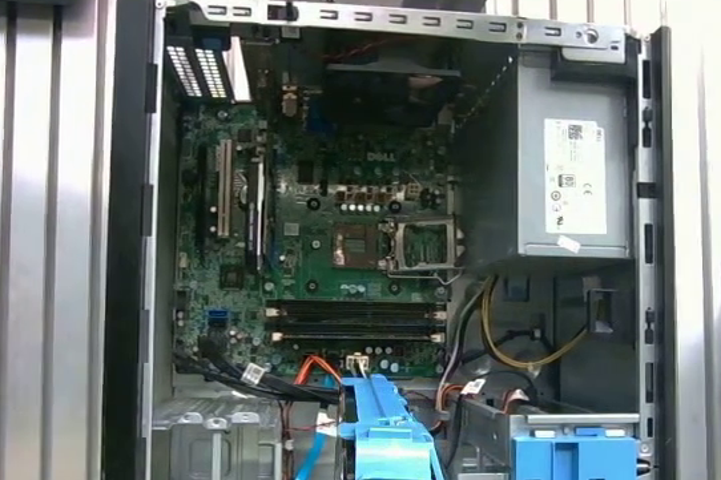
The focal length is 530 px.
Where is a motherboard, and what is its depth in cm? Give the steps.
Position in the image: (317, 233)
Opposite edges: (178, 235), (457, 246)
Size in the image = √((457 - 178)² + (246 - 235)²) = 279 px
Actual size ≈ 24.5 cm
Depth = focal length · actual size / size in the image = 530 · 24.5 / 279 = 46.5 cm
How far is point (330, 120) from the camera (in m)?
0.447
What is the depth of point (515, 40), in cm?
34.2
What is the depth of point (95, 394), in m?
0.472
